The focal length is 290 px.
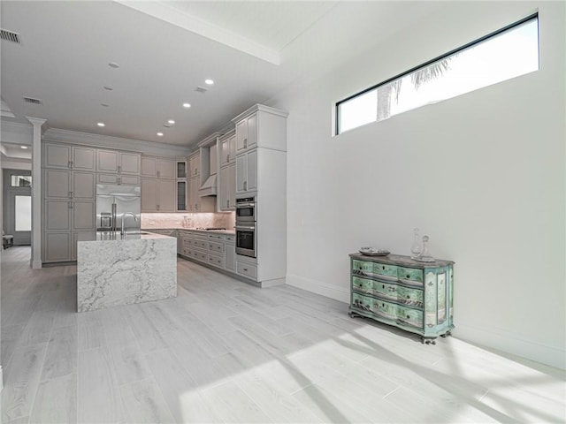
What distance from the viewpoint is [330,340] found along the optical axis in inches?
100

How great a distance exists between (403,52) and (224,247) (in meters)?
4.05

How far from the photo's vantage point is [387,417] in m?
1.57

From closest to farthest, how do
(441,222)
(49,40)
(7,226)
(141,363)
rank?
(141,363), (441,222), (49,40), (7,226)

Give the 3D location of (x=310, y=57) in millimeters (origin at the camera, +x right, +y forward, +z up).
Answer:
(361, 3768, 1999)

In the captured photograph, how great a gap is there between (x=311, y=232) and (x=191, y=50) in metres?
2.81

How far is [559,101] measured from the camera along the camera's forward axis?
2.09m

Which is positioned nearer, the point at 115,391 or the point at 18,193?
the point at 115,391

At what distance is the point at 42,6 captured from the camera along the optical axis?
2732 mm

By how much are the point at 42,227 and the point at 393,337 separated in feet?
23.8

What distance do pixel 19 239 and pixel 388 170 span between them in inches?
537

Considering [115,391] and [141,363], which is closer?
[115,391]

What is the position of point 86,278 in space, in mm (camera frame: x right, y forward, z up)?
(-2313, 3420, -785)

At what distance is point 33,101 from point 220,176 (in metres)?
3.37

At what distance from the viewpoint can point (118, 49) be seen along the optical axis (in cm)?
340

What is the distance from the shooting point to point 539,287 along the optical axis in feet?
7.10

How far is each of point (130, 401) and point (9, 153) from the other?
35.4 feet

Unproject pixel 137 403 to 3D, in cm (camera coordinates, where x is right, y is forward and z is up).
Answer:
(-84, 169, -111)

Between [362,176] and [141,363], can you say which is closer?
[141,363]

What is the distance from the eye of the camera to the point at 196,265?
653 centimetres

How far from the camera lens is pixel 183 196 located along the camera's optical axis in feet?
26.2

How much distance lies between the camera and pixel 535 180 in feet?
7.16

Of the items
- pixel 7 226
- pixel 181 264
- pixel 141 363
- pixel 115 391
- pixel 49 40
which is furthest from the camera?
pixel 7 226
